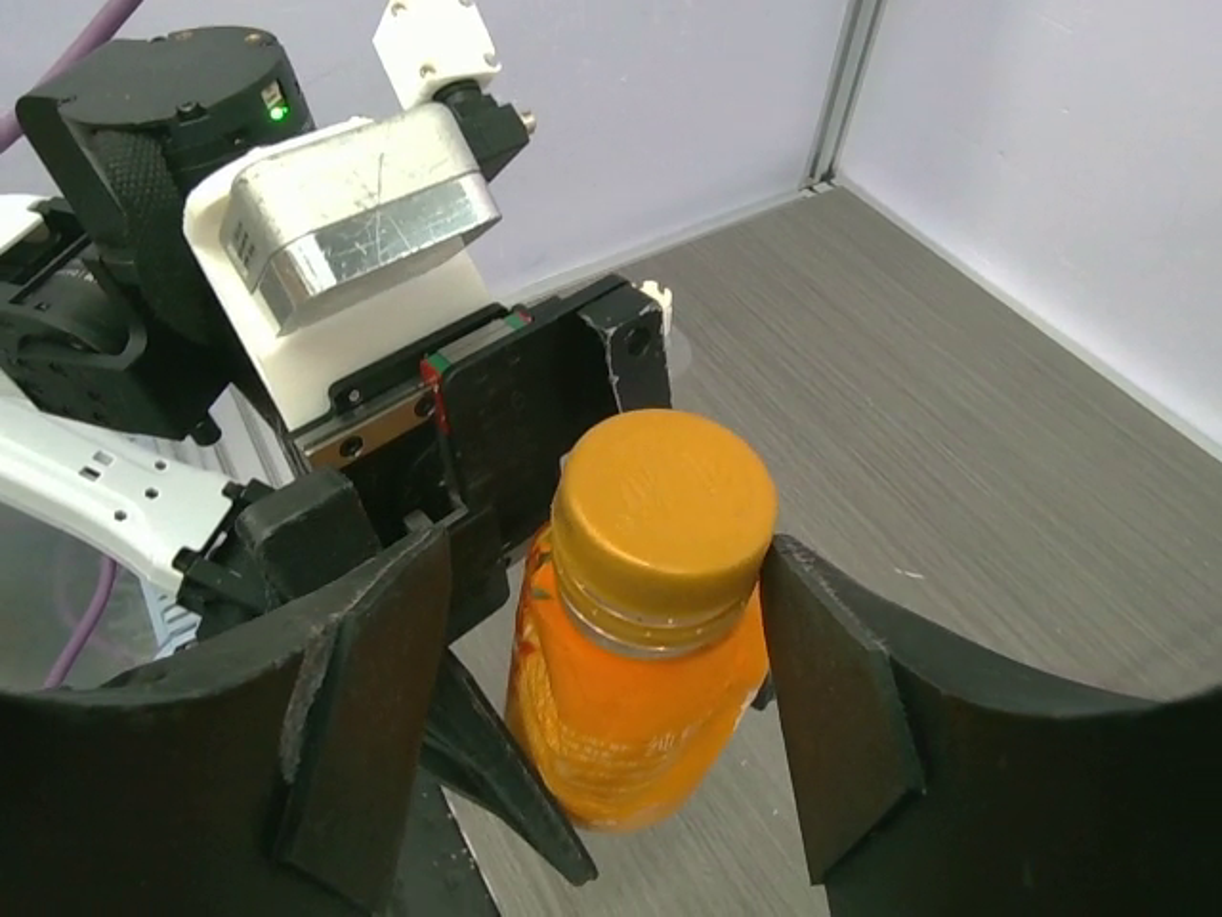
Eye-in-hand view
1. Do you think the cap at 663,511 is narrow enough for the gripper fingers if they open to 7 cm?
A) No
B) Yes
B
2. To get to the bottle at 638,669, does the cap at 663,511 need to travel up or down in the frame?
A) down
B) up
A
